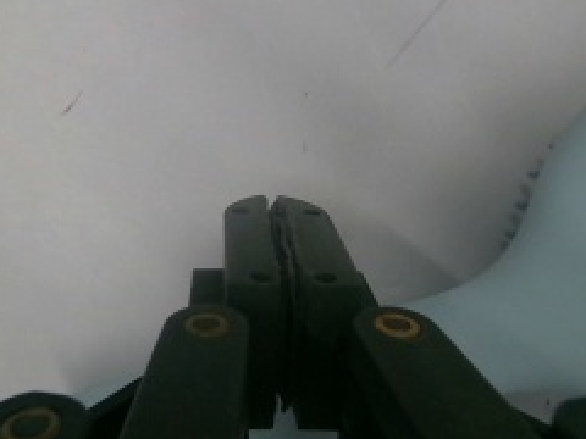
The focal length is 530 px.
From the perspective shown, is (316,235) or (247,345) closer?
(247,345)

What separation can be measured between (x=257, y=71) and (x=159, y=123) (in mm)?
28

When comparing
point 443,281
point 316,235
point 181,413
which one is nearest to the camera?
point 181,413

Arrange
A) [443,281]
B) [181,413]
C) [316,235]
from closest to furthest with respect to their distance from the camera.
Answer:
[181,413], [316,235], [443,281]

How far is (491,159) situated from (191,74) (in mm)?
75

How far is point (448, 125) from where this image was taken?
0.131 metres

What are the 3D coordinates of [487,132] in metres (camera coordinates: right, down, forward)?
(0.045, -0.020, 0.131)

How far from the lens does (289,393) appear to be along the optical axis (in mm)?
81

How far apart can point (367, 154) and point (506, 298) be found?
0.150 feet

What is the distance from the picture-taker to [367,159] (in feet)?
0.428

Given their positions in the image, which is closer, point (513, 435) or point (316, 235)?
point (513, 435)

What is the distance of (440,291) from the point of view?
12.3cm

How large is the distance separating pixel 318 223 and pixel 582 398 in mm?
48

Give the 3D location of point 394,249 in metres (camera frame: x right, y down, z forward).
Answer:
(0.023, 0.007, 0.128)

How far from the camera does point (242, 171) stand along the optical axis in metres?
0.130

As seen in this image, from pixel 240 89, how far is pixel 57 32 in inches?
2.05

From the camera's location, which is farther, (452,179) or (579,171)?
(452,179)

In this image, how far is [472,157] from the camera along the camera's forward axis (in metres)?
0.130

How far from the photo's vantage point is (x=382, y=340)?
0.231ft

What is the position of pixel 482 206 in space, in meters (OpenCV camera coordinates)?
(0.043, -0.003, 0.129)

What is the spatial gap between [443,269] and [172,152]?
7.1 cm

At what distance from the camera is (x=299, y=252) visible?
8.7cm

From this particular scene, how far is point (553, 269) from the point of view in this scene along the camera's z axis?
0.105 m
